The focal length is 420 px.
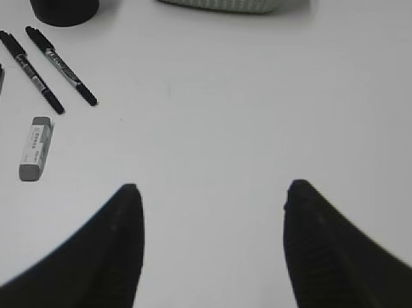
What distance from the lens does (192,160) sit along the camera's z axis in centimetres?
38.2

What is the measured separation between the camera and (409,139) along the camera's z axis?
1.325 ft

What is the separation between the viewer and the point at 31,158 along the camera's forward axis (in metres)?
0.366

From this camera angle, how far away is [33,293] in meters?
0.070

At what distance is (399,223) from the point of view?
0.356 metres

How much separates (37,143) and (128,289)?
30.2 centimetres

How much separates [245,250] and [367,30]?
31.9 cm

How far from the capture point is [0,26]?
0.470 meters

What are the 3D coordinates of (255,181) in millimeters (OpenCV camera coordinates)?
(44, 24, 373)

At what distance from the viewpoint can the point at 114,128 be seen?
1.311 feet

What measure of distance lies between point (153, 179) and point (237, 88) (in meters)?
0.136

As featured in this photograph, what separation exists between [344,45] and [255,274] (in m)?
0.291

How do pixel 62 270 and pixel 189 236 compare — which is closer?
pixel 62 270

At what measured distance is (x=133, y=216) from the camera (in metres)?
0.105

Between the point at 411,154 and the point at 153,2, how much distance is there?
33.8 centimetres

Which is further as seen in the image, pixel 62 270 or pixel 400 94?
pixel 400 94

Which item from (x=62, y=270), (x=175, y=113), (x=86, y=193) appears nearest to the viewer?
(x=62, y=270)

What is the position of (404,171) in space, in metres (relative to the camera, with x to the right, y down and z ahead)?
(0.184, 0.016, 0.384)

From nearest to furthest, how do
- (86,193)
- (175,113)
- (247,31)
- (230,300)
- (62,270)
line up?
(62,270)
(230,300)
(86,193)
(175,113)
(247,31)

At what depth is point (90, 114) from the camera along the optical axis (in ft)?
1.339

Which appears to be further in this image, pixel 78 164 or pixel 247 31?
pixel 247 31

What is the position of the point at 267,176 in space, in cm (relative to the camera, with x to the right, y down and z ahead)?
(5.5, 2.1, 37.6)

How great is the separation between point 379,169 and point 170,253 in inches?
8.08
